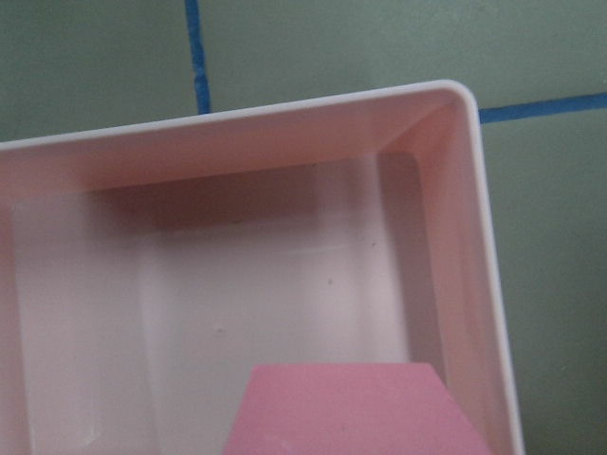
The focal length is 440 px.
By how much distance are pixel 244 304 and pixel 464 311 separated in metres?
0.148

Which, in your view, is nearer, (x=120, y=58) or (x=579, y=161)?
(x=579, y=161)

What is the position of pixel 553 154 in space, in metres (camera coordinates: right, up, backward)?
(0.168, 0.048, -0.297)

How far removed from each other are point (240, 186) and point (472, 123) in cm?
16.9

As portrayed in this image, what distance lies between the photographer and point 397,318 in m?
0.300

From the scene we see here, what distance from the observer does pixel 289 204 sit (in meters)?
0.311

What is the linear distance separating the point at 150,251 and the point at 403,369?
0.237 meters

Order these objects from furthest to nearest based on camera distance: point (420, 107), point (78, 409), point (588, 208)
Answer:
point (78, 409) → point (588, 208) → point (420, 107)

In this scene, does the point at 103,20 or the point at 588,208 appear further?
the point at 103,20

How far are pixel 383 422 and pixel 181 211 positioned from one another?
9.58 inches

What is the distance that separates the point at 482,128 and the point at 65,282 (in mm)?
319

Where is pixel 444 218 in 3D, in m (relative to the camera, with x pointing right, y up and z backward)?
(0.083, 0.005, -0.260)

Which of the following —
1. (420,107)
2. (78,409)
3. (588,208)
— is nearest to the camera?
(420,107)

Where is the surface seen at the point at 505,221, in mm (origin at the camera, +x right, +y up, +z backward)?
(136, 3, -298)

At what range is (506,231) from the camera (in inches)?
11.70

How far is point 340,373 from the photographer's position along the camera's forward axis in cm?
12.8

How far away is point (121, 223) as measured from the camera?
1.057ft

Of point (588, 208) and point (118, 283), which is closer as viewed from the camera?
point (588, 208)

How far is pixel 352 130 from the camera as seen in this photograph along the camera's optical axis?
0.825ft

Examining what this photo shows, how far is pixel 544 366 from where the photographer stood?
0.956 ft

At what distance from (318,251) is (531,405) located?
0.175m

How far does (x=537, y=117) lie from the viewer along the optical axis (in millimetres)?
299

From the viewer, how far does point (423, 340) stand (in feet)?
0.978
